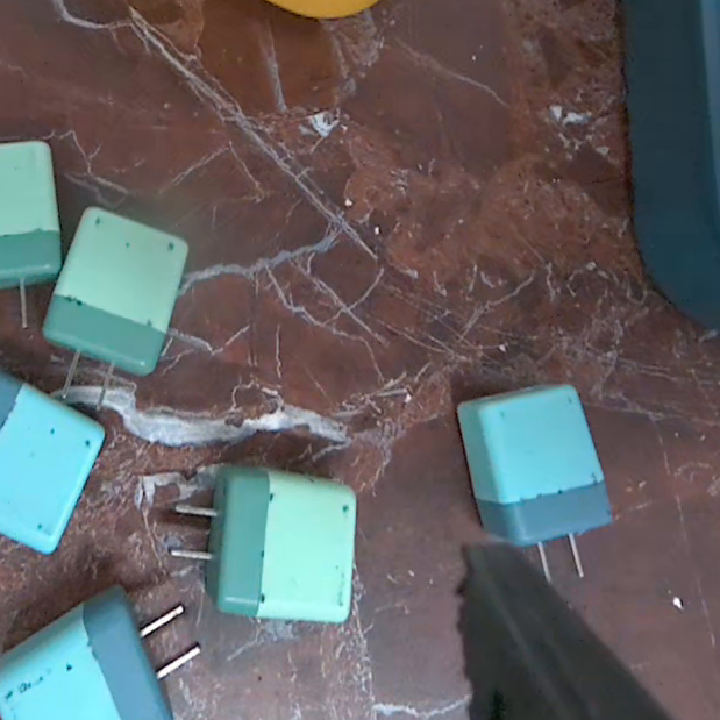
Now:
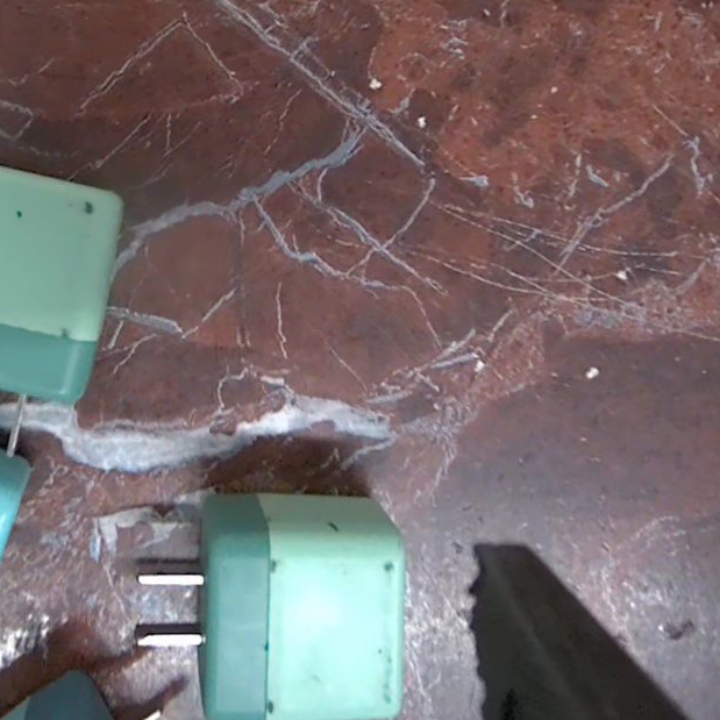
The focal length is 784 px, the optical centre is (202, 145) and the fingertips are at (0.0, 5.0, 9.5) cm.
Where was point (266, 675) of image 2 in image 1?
[261, 574]
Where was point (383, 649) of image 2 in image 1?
[339, 567]
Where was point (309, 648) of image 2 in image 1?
[290, 560]
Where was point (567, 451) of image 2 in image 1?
[463, 466]
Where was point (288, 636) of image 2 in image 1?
[276, 549]
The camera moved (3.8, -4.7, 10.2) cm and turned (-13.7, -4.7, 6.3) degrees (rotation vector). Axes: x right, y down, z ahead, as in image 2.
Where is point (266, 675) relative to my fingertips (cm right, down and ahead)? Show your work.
Match in image 1: (261, 574)
Lens distortion: small
With the camera's turn undone = (261, 574) rotated by (13.7, 4.7, -6.3) degrees = (351, 347)
Parallax in y = 347 − 675 = -328 px
Pixels from centre = 347 − 145 = 202 px
Depth = (focal length × move down − pixels from centre × move ahead) ÷ parallax = (784 × (-4.7) − 202 × 10.2) ÷ (-328) = (-3684.8 − 2060.4) ÷ (-328) = -5745.2 ÷ (-328) = 17.5 cm
Right of the camera ≈ 1.4 cm
Down from the camera ≈ 11.1 cm
Offset = (right, down, depth) − fingertips = (1.4, 11.1, 17.5) − (0.0, 5.0, 9.5) = (1.4, 6.1, 8.0) cm
Between the fingers? no
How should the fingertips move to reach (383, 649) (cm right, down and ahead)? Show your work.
Match in image 1: (339, 567)
Lens distortion: small
With the camera's turn undone = (339, 567) rotated by (13.7, 4.7, -6.3) degrees = (424, 336)
Parallax in y = 336 − 649 = -313 px
Pixels from centre = 336 − 145 = 191 px
Depth = (focal length × move down − pixels from centre × move ahead) ÷ parallax = (784 × (-4.7) − 191 × 10.2) ÷ (-313) = (-3684.8 − 1948.2) ÷ (-313) = -5633 ÷ (-313) = 18.0 cm
Right of the camera ≈ 4.2 cm
Down from the camera ≈ 10.9 cm
Offset = (right, down, depth) − fingertips = (4.2, 10.9, 18.0) − (0.0, 5.0, 9.5) = (4.2, 5.9, 8.5) cm
Between the fingers? no
